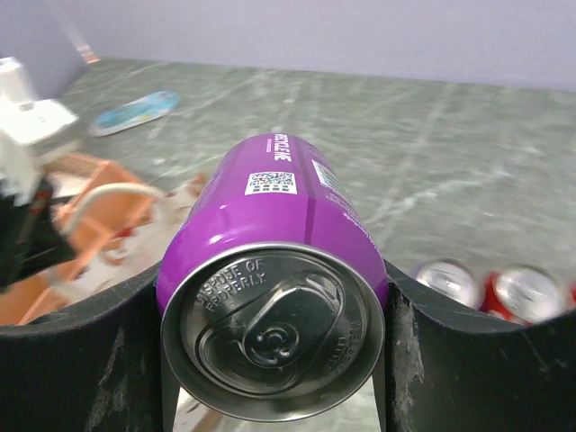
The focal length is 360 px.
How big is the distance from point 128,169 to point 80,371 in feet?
1.933

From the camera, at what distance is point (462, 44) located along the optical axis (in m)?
0.558

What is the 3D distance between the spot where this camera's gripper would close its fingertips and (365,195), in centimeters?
37.3

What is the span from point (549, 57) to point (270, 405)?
25.80 inches

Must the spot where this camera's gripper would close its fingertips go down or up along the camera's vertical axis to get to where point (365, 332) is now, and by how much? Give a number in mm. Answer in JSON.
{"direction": "down", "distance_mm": 18}

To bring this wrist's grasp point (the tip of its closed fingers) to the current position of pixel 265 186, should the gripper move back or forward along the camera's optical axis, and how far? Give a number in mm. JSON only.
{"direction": "back", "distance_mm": 42}

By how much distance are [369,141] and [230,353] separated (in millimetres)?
507

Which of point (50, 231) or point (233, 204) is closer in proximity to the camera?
point (233, 204)

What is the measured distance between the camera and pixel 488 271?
0.422 metres

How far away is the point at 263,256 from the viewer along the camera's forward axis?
9.0cm

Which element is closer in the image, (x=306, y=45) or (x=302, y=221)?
(x=302, y=221)

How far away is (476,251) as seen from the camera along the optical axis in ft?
1.435

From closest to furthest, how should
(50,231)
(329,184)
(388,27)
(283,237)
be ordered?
1. (283,237)
2. (329,184)
3. (50,231)
4. (388,27)

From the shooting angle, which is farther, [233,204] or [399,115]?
[399,115]

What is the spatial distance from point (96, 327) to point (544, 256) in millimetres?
490

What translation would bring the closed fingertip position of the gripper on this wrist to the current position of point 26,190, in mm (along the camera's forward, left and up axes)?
(116, 200, 34)

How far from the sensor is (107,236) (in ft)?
1.562

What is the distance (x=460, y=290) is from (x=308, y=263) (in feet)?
0.841

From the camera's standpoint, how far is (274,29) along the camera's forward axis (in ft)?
2.075

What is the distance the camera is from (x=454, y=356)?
0.066 m

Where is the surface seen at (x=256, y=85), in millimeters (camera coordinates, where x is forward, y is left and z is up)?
(678, 74, 246)

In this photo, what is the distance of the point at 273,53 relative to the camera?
67.8 cm

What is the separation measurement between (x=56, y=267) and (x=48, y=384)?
37.4 centimetres

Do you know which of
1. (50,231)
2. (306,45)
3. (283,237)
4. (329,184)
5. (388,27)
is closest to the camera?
(283,237)

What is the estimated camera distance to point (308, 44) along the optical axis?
63.9 centimetres

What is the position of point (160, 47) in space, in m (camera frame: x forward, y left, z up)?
(0.746, 0.285, 0.353)

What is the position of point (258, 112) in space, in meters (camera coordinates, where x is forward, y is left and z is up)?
(0.633, 0.064, 0.180)
